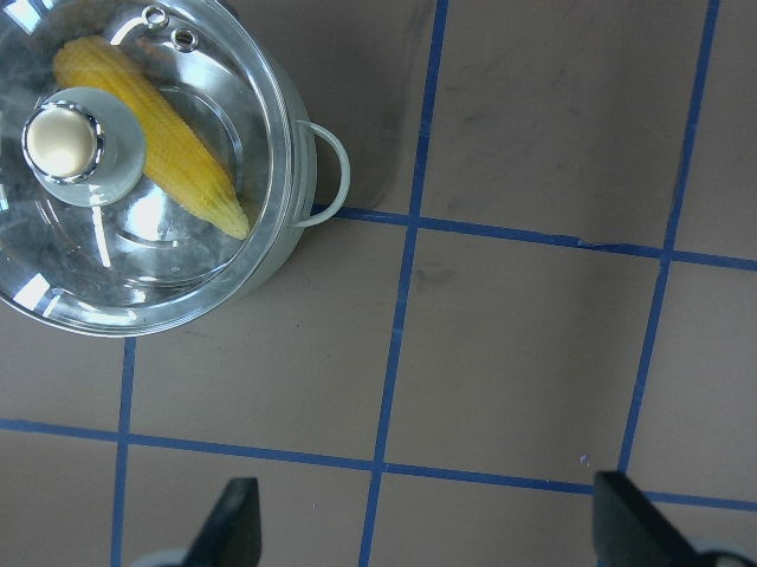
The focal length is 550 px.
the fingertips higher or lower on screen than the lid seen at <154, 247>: lower
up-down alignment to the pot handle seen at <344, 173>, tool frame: up by 11 cm
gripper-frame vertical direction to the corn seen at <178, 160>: up
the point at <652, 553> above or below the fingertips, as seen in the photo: below
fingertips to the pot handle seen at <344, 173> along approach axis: 22 cm
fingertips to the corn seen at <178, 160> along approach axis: 25 cm
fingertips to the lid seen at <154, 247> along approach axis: 27 cm
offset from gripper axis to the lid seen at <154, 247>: left by 19 cm, up by 6 cm
